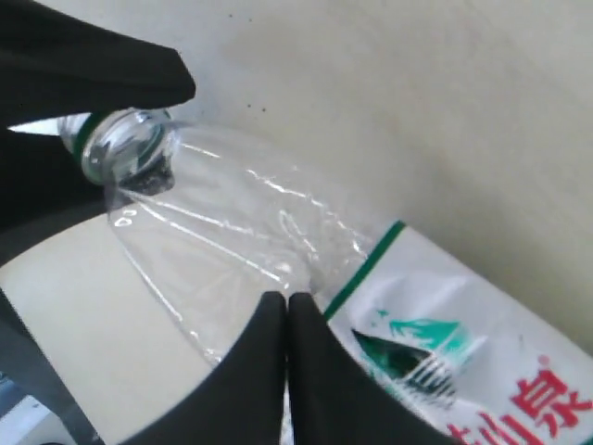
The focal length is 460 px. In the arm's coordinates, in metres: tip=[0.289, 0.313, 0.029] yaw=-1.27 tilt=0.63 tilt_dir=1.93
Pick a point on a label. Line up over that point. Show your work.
Label: pixel (445, 362)
Going straight down, the gripper lands at: (348, 275)
Error right in the picture ≈ 0.038 m
Error up in the picture ≈ 0.006 m, after correcting for the viewing angle (in raw pixels, the point is below the landing spot)
Picture right, in the arm's axes = (cos(yaw), sin(yaw)) = (cos(-1.27), sin(-1.27)) = (0.296, -0.955)
Picture up, in the arm's axes = (-sin(yaw), cos(yaw)) = (0.955, 0.296)
Move = error right × picture right + error up × picture up = 0.038 × (0.296, -0.955) + 0.006 × (0.955, 0.296) = (0.017, -0.035) m
Target = tip + move = (0.289, 0.313) + (0.017, -0.035) = (0.306, 0.278) m
Distance to move = √(0.017² + (-0.035)²) = 0.039 m
Lined up before the move (within 0.02 m)? 0.039 ≥ 0.02, so no
